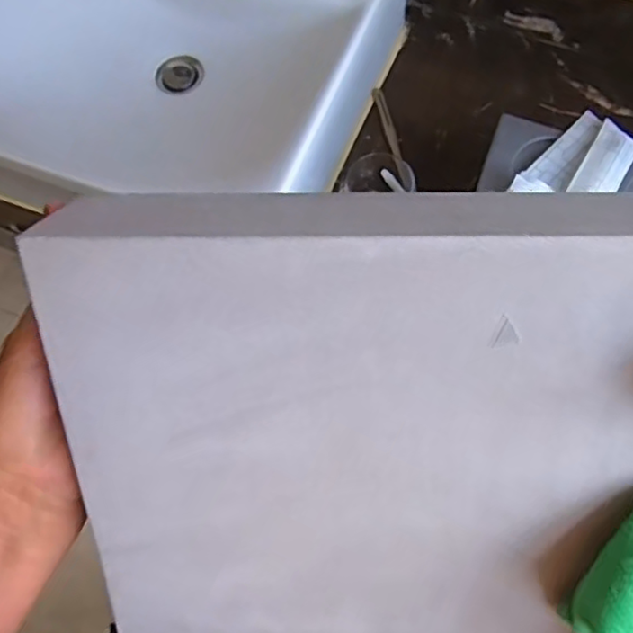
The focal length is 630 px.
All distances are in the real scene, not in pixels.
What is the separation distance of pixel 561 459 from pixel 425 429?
55mm

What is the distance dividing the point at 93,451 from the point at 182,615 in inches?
3.95

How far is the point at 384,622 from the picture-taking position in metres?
0.29

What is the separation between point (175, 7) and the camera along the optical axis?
31.49 inches

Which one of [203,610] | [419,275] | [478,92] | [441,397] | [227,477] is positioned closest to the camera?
[419,275]

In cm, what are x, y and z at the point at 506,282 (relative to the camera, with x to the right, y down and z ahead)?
(6.7, -1.2, 21.5)

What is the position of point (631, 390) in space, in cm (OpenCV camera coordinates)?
(11.7, 2.8, 22.4)

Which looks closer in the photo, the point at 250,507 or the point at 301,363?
the point at 301,363

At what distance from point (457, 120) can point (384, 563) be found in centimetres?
62.9

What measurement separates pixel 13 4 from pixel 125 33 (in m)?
0.12

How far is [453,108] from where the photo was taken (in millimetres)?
781

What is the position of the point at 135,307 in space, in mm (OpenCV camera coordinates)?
(-64, -4, 230)

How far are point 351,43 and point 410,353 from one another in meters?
0.54

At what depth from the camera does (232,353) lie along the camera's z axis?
0.24 meters

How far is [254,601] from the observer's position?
0.30 metres

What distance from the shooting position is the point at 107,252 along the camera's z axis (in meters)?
0.22

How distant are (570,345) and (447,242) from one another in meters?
0.06

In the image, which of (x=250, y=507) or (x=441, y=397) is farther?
(x=250, y=507)

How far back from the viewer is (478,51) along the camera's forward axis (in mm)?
807

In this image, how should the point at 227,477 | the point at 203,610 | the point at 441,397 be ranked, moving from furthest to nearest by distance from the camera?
the point at 203,610 → the point at 227,477 → the point at 441,397

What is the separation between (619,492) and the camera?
247mm

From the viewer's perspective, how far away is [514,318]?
0.22m
